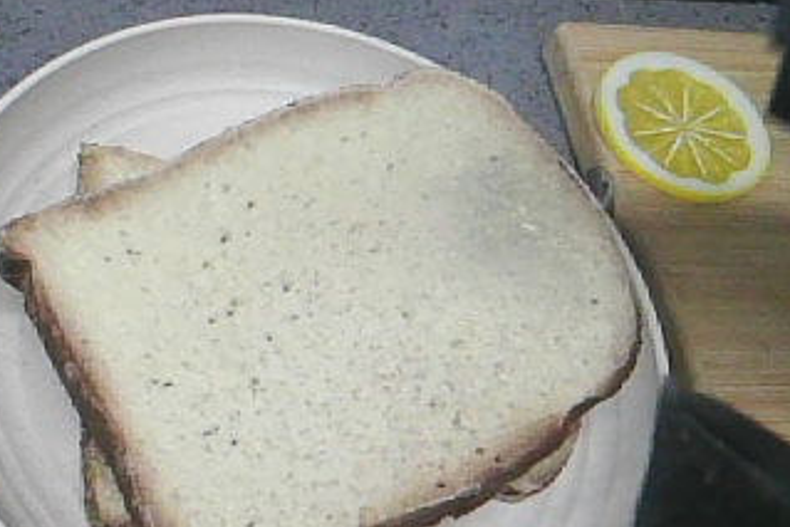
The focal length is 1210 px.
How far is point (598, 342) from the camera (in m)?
0.293
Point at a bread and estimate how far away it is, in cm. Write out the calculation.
Pixel: (335, 322)
Endpoints: (243, 127), (440, 515)
Size in pixels = sqrt((440 - 243)^2 + (515 - 127)^2) = 435 px
Physical size: about 10.4 cm
Distance from the camera = focal length * physical size / size in pixels = 1210 * 10.4 / 435 = 28.9 cm
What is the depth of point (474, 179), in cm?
30.7
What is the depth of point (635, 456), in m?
0.317
